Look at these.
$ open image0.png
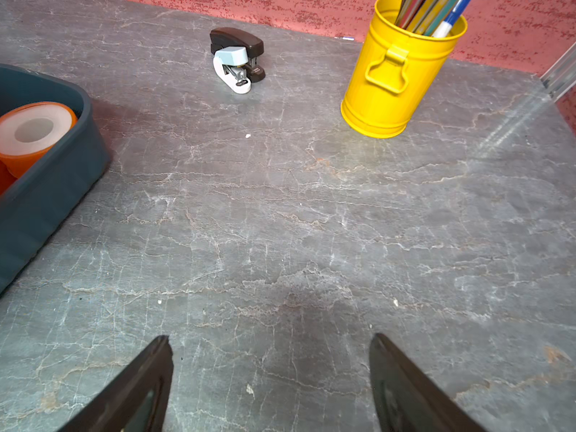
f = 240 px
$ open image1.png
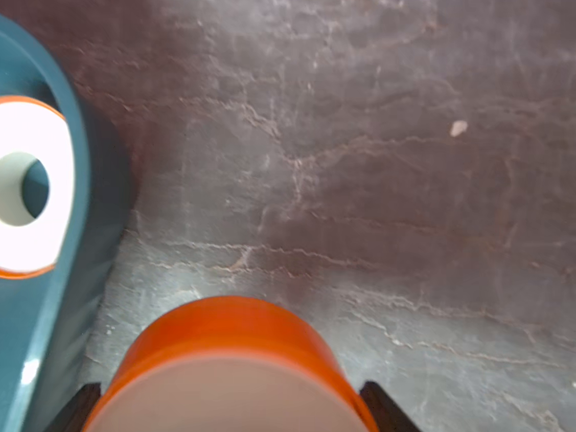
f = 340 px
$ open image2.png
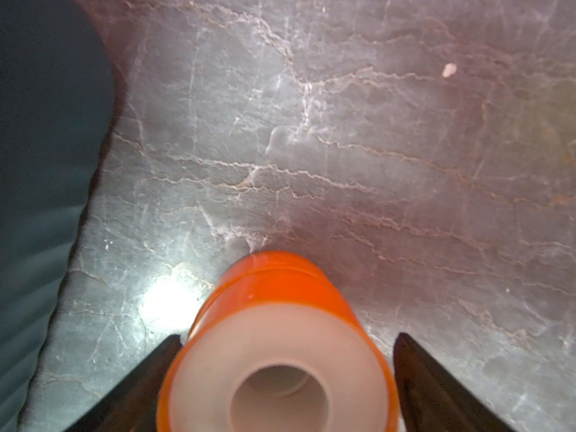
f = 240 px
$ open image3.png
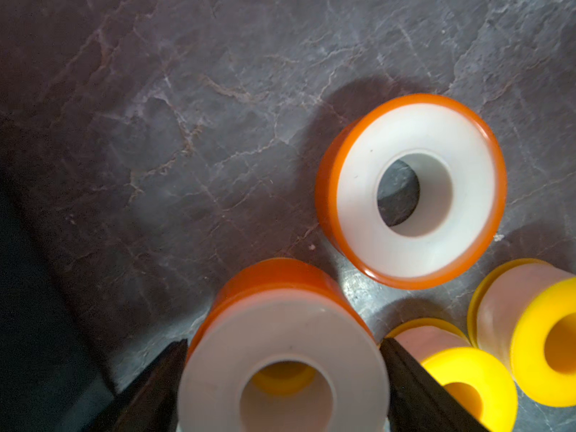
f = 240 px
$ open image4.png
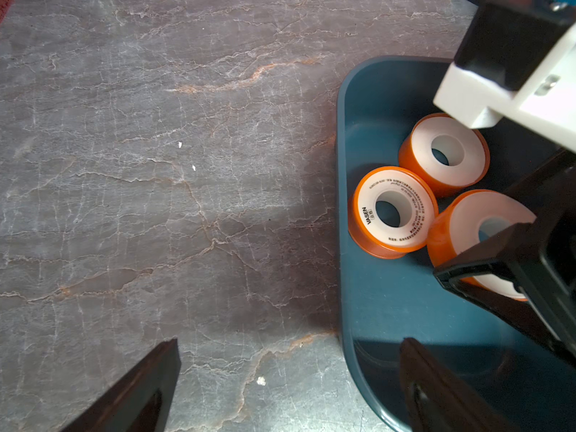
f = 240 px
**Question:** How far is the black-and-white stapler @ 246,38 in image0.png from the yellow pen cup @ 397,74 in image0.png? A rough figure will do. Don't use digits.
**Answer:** twenty centimetres

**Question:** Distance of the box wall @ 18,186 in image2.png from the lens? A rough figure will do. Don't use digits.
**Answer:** seven centimetres

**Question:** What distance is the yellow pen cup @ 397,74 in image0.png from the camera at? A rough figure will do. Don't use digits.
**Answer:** twenty-six centimetres

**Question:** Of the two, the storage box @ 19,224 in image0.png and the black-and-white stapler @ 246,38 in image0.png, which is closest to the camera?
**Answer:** the storage box

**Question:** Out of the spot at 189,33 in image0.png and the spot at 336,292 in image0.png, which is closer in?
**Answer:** the spot at 336,292 in image0.png

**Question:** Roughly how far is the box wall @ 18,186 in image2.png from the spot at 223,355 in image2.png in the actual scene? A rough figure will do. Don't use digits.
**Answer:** eight centimetres

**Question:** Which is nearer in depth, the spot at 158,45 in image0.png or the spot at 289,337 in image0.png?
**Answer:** the spot at 289,337 in image0.png

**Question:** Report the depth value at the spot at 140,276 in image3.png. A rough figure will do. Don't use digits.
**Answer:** twelve centimetres

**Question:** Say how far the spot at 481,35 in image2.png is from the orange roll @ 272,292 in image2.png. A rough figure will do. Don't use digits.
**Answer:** fifteen centimetres

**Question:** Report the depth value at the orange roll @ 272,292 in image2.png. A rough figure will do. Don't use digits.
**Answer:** eight centimetres

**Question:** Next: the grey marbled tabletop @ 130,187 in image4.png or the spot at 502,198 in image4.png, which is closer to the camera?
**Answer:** the spot at 502,198 in image4.png

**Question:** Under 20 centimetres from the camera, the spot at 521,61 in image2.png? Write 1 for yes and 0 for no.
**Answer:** 1

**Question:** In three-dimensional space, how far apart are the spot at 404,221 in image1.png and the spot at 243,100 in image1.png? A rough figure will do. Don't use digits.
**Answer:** nine centimetres

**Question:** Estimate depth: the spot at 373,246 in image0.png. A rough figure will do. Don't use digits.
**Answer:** twenty-five centimetres

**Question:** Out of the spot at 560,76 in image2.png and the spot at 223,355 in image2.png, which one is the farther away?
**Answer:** the spot at 560,76 in image2.png

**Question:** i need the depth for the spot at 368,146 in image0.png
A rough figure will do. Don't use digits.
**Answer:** thirty-two centimetres

